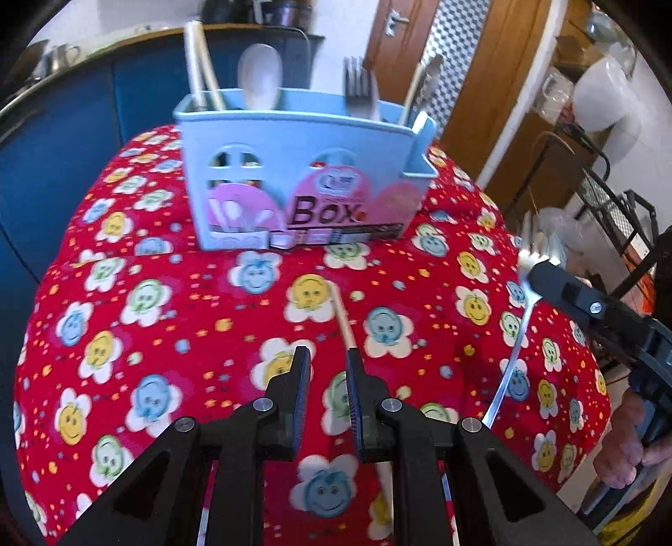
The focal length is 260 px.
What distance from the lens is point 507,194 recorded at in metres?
1.10

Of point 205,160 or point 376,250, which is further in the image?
point 376,250

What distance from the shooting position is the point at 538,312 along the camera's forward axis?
0.676ft

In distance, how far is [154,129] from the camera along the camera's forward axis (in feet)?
1.04

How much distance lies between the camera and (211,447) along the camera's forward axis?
0.06 m

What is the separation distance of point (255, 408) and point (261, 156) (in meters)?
0.13

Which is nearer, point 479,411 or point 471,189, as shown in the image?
point 479,411

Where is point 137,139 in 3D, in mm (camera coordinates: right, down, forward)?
(-327, -251, 293)

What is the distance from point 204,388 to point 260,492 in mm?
96

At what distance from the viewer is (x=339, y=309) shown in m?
0.17

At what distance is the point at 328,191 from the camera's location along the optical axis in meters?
0.16

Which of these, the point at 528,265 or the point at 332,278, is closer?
the point at 528,265

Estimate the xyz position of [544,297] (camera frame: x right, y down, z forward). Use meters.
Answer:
(0.104, 0.005, 0.095)

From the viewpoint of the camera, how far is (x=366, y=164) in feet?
0.50

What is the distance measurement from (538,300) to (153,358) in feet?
0.72

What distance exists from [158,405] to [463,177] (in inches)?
18.67

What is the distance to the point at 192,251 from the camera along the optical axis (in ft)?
0.60
